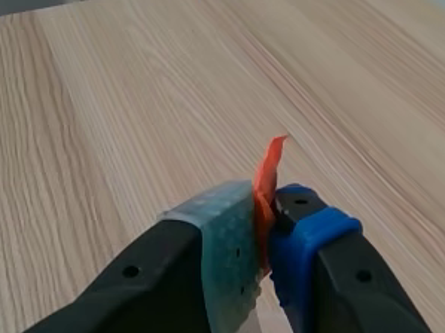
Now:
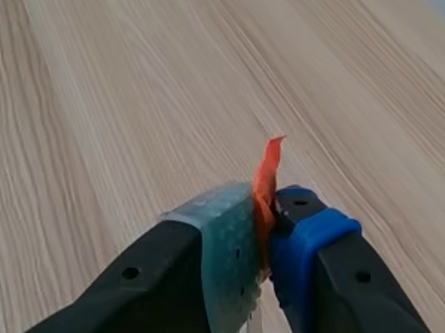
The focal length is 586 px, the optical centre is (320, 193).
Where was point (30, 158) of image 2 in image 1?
[50, 180]
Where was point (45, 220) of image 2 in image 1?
[64, 240]
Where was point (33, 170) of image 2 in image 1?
[53, 192]
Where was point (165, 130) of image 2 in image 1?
[191, 146]
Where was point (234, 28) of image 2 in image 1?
[258, 49]
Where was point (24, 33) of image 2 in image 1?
[47, 66]
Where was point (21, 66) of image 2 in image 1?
[43, 95]
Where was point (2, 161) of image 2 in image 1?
[21, 185]
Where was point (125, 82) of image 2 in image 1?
[149, 104]
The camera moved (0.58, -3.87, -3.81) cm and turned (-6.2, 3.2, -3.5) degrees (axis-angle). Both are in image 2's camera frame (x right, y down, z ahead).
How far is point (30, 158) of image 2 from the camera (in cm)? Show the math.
Match in image 1: (50, 180)
Lens distortion: small
Corrected for the turn = (50, 180) rotated by (6.2, -3.2, 3.5) degrees = (10, 97)
Shift in y = 97 − 158 = -61 px
Pixels from centre = 97 − 193 = -96 px
Depth = (focal length × move down − pixels from centre × move ahead) ÷ shift = (586 × (-3.87) − (-96) × (-3.81)) ÷ (-61) = (-2267.82 − 365.76) ÷ (-61) = -2633.58 ÷ (-61) = 43.2 cm
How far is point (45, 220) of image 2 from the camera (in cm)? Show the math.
Match in image 1: (64, 240)
Lens distortion: small
Corrected for the turn = (64, 240) rotated by (6.2, -3.2, 3.5) degrees = (24, 160)
Shift in y = 160 − 220 = -60 px
Pixels from centre = 160 − 193 = -33 px
Depth = (focal length × move down − pixels from centre × move ahead) ÷ shift = (586 × (-3.87) − (-33) × (-3.81)) ÷ (-60) = (-2267.82 − 125.73) ÷ (-60) = -2393.55 ÷ (-60) = 39.9 cm
